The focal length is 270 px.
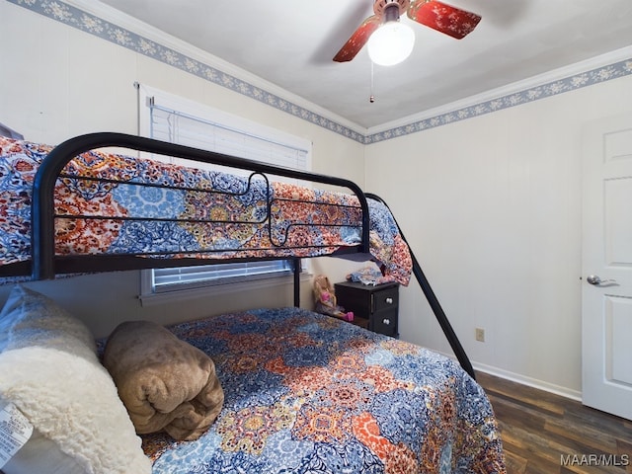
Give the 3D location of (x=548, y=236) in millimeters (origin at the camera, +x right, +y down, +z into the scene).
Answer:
(1812, -4, 2107)

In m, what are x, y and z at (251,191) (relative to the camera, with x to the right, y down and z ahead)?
(-0.22, -0.16, 0.94)

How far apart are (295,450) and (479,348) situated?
7.66 ft

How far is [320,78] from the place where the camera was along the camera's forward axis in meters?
2.18

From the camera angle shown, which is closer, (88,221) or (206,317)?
(88,221)

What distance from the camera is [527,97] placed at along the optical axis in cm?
219

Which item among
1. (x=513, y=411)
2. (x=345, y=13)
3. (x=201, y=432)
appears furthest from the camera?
(x=513, y=411)

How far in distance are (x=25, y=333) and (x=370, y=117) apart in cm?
298

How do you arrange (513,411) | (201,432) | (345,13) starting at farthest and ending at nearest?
(513,411) → (345,13) → (201,432)

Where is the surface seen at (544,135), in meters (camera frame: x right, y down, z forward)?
(1.79, -0.79, 2.12)

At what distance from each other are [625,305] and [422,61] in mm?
2125

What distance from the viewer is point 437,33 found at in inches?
65.6

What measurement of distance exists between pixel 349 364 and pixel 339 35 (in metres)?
1.89

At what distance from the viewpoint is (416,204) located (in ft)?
9.32

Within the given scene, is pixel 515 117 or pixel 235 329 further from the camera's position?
pixel 515 117

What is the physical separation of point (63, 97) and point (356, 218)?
1604mm

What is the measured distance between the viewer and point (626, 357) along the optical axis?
5.78ft

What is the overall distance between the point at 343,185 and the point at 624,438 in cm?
225

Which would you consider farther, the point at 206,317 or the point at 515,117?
the point at 515,117

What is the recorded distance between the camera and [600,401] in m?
1.84

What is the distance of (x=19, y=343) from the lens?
590 mm

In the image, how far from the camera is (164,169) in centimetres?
76

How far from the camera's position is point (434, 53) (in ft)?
6.09
